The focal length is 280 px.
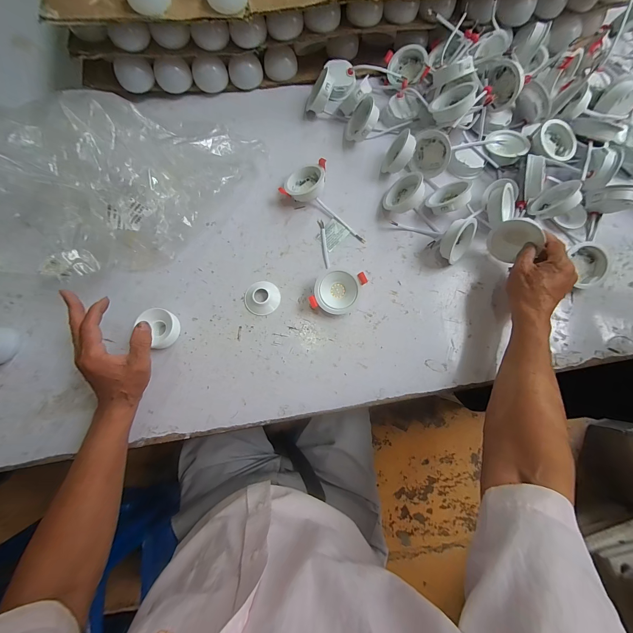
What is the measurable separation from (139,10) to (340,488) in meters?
0.844

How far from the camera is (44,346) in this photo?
44.9 cm

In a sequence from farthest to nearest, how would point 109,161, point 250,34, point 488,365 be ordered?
point 250,34, point 488,365, point 109,161

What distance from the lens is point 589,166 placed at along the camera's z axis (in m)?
0.457

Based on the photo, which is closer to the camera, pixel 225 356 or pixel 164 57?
pixel 225 356

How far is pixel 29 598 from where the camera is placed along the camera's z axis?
27.4 centimetres

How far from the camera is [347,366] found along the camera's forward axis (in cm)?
43.8

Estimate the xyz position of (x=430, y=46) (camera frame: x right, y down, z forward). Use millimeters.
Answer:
(229, -539, 552)

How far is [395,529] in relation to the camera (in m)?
1.039

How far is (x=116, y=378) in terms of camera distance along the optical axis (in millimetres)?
333

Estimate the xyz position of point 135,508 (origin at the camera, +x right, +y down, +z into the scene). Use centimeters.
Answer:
(-53.2, 56.7, 83.1)

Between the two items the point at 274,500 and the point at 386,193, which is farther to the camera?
the point at 386,193

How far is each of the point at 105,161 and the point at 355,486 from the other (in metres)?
0.624

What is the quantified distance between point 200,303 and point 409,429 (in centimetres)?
98.5

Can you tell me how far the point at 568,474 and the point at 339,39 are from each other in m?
0.806

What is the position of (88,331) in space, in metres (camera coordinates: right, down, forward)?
(-0.266, 0.017, 0.326)

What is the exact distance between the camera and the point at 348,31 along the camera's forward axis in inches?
20.48

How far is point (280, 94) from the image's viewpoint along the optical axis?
21.92 inches

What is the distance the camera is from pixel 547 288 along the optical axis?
372mm

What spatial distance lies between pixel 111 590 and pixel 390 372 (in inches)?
36.35

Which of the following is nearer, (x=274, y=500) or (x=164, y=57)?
(x=274, y=500)

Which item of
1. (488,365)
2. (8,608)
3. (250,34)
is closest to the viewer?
(8,608)

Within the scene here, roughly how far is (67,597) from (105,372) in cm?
23.1
